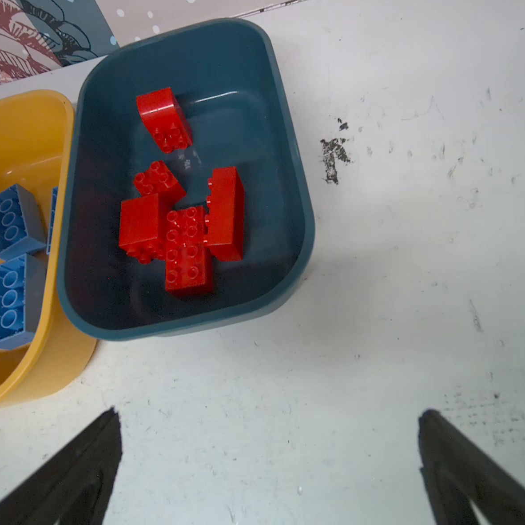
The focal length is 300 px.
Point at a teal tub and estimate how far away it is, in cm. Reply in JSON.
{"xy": [241, 75], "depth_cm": 28.7}
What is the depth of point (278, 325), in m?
0.221
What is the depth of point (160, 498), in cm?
19.3
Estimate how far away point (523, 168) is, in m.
0.236
